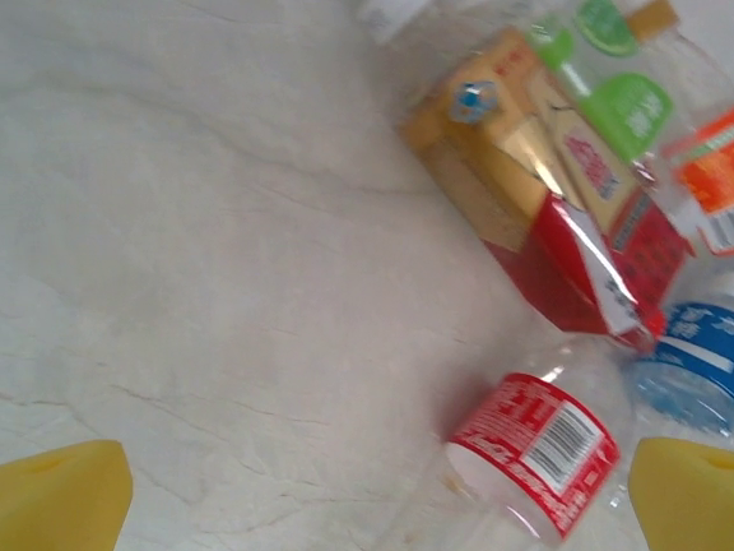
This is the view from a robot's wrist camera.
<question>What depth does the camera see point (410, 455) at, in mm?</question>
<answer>About 237 mm.</answer>
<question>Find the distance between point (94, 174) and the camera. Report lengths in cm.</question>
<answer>About 18.6 cm.</answer>
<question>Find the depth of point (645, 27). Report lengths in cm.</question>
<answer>About 26.0 cm.</answer>
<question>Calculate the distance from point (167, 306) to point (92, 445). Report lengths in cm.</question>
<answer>About 11.5 cm.</answer>
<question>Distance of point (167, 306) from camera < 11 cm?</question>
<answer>No.</answer>
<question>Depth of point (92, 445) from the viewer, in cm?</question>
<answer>About 8.5 cm.</answer>
